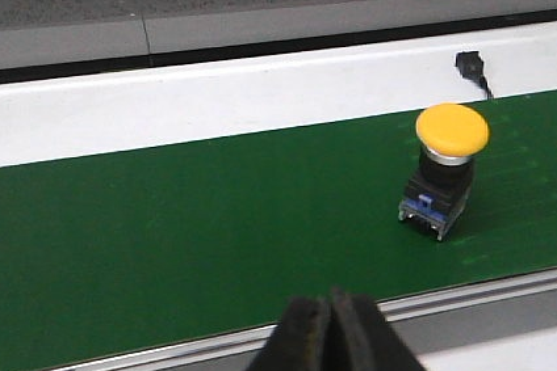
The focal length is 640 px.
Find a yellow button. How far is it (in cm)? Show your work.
Pixel: (451, 129)
Edge pixels: (417, 130), (488, 130)
Apparent size = 488 - 417 = 71 px
Real size: about 3.5 cm
Distance from the camera = focal length * real size / apparent size = 640 * 3.5 / 71 = 31.5 cm
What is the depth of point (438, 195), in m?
0.349
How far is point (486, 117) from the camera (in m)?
0.455
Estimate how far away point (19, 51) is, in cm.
56.2
